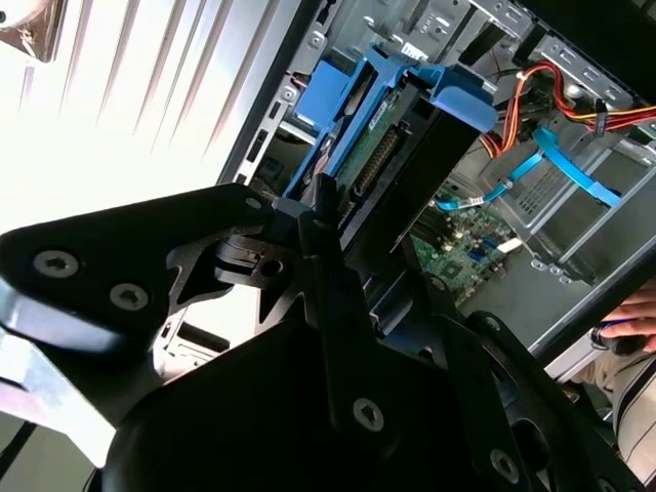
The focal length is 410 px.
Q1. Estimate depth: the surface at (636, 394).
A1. 755 millimeters

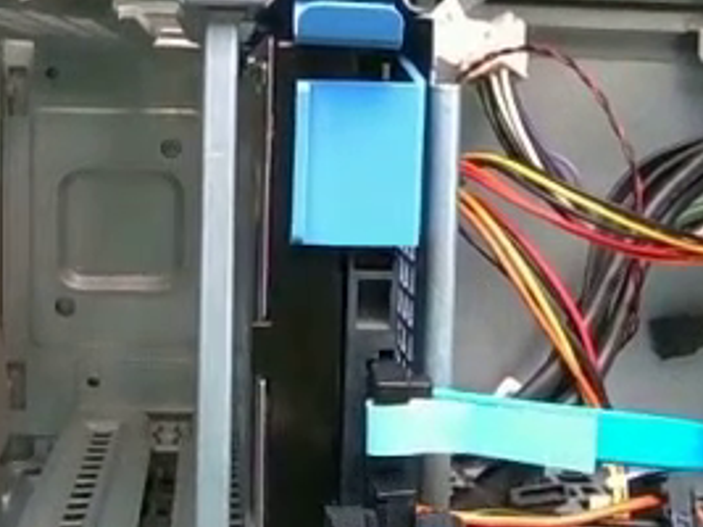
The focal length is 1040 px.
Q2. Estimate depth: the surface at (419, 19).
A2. 172 millimeters

